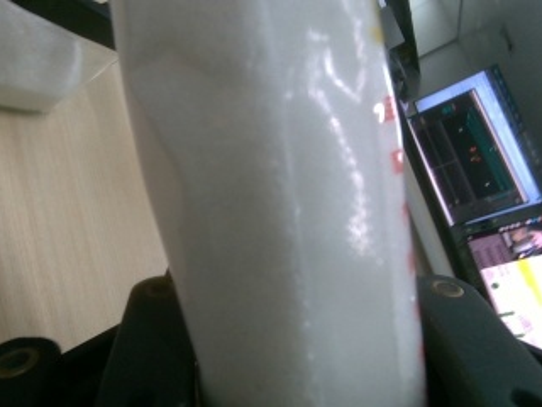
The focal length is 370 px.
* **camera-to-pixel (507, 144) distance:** 2.320 m.
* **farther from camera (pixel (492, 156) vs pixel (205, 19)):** Pixel (492, 156).
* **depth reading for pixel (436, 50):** 3.064 m.
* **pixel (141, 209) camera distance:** 0.241 m.
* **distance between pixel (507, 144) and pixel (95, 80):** 2.603 m.
